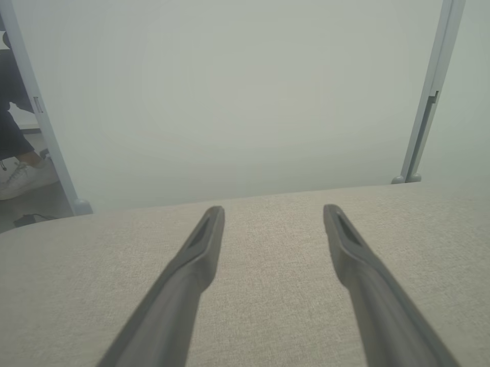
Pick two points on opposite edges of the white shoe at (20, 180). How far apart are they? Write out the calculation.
Real size ≈ 13.3 cm
Edges: (16, 167), (25, 192)
Size in pixels = sqrt((25 - 16)^2 + (192 - 167)^2) = 27 px
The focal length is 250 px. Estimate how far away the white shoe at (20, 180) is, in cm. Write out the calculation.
Depth = focal length * real size / size in pixels = 250 * 13.3 / 27 = 123.1 cm
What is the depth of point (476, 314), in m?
0.214
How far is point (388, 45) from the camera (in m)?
0.627
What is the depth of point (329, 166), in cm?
76.7
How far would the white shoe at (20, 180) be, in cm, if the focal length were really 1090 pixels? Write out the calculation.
Depth = focal length * real size / size in pixels = 1090 * 13.3 / 27 = 536.9 cm
